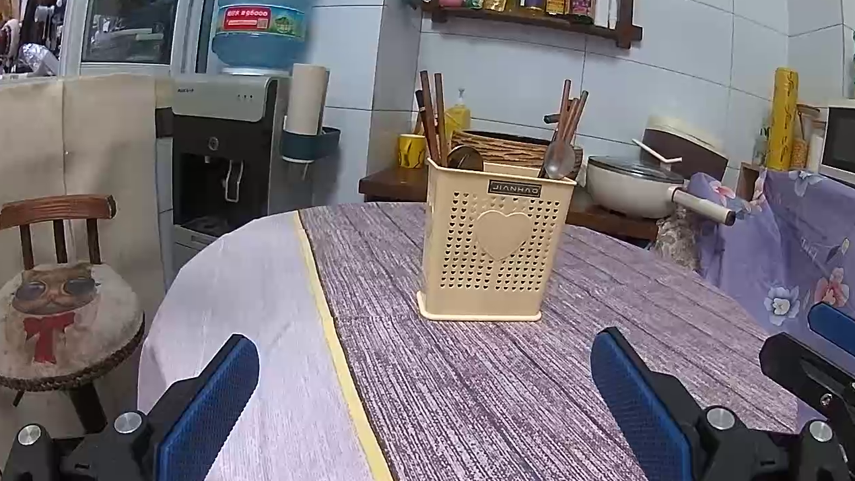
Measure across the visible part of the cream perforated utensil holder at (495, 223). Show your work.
Real size: about 13.4 cm
Edges: (425, 237), (556, 248)
Size in the image = sqrt((556 - 425)^2 + (248 - 237)^2) = 131 px
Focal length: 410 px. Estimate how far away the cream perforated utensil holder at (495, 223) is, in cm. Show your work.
Distance from the camera = focal length * real size / size in the image = 410 * 13.4 / 131 = 41.9 cm
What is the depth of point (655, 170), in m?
0.96
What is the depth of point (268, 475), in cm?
19.5
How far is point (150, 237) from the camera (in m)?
0.94
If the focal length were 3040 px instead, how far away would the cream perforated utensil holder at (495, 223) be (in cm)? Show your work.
Distance from the camera = focal length * real size / size in the image = 3040 * 13.4 / 131 = 311.0 cm
